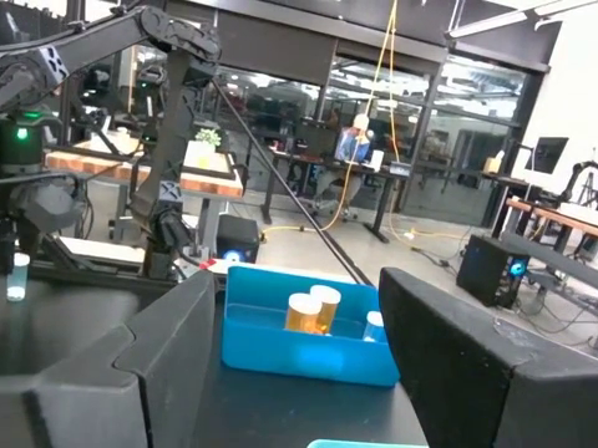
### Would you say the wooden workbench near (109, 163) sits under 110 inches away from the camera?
yes

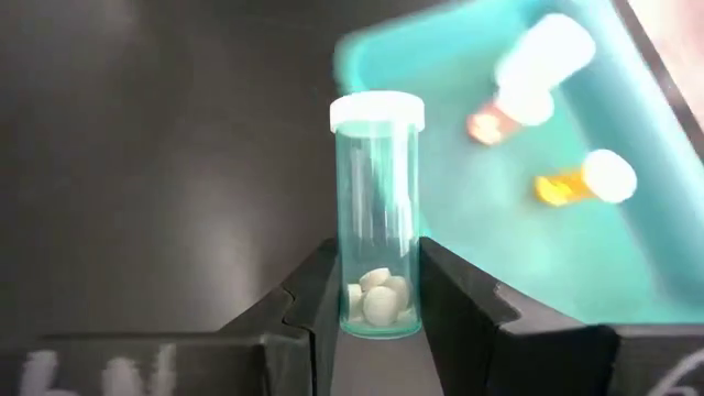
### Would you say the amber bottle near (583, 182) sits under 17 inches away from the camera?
yes

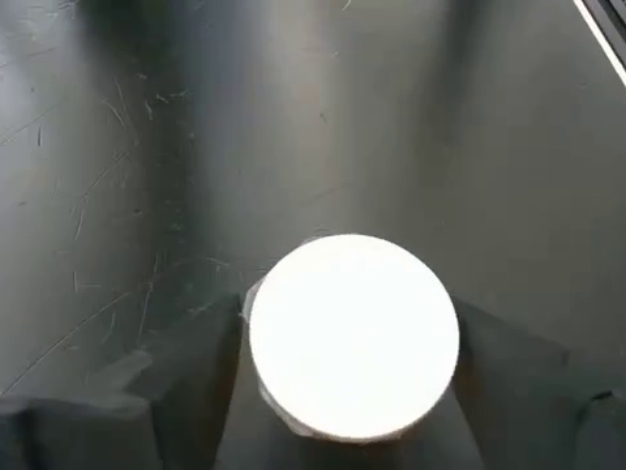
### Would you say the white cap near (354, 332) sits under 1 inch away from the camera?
no

